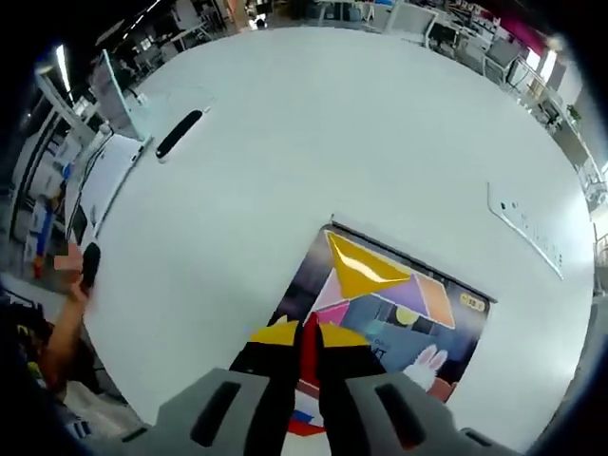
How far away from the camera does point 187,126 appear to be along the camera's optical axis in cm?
30.7

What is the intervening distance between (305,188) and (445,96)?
377mm

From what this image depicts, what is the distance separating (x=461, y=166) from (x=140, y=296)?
0.510m

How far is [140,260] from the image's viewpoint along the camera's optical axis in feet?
0.743

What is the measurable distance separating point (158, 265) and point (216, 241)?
10.5 cm

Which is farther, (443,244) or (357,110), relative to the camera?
(357,110)

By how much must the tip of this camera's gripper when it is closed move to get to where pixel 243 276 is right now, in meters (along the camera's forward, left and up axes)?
(0.076, 0.079, 0.004)

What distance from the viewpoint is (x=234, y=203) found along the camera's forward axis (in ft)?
0.769

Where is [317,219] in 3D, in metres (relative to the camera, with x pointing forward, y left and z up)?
(0.215, -0.011, 0.010)

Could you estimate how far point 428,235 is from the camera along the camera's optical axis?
19.7cm

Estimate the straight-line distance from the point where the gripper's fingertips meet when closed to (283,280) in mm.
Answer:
79

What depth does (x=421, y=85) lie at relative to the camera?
293mm

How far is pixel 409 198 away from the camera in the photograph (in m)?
0.214

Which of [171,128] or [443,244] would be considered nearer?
[443,244]

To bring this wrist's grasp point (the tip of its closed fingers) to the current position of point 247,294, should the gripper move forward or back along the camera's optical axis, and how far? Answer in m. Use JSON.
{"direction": "forward", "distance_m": 0.069}

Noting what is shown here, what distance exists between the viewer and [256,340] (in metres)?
0.084

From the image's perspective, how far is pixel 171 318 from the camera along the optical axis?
0.194m

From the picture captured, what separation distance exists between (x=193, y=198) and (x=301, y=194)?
15.3 centimetres

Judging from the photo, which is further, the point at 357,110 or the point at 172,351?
the point at 357,110

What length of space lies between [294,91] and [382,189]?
0.243 metres

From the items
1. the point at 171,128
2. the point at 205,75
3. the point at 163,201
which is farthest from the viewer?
the point at 205,75

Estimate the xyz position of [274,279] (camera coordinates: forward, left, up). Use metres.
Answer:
(0.200, 0.034, -0.052)

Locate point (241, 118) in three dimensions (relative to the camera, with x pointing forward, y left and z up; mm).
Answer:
(290, 111, 187)

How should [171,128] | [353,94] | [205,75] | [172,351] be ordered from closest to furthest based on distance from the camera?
[172,351], [353,94], [171,128], [205,75]

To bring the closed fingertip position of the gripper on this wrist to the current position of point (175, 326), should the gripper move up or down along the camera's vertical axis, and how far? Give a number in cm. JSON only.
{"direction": "down", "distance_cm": 6.6}

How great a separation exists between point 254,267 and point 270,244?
0.030 metres

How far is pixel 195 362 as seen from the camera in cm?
17.4
